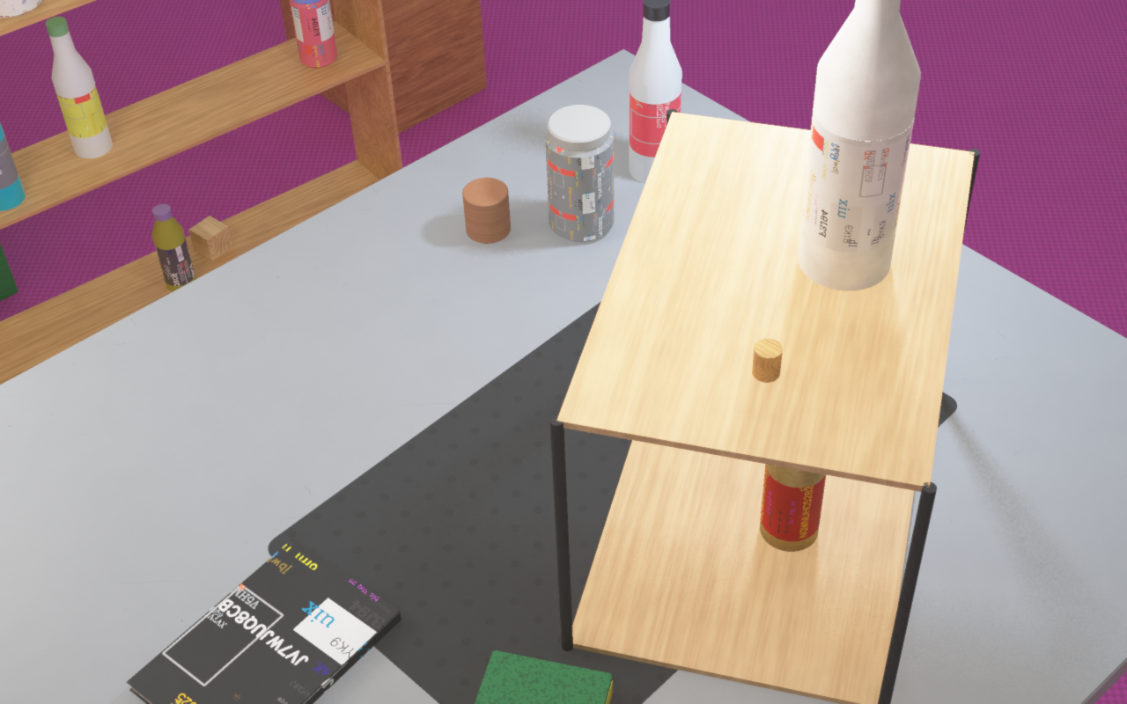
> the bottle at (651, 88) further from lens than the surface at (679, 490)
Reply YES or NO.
YES
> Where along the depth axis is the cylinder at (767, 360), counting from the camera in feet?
3.8 feet
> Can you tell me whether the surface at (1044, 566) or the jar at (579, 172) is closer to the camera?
the surface at (1044, 566)
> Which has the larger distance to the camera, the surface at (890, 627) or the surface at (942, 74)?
the surface at (942, 74)
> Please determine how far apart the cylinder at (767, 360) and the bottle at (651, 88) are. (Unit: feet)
2.1 feet
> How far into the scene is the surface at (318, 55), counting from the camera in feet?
8.4 feet
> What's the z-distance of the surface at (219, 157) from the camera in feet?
11.3 feet
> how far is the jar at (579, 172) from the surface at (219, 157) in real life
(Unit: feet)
6.4 feet
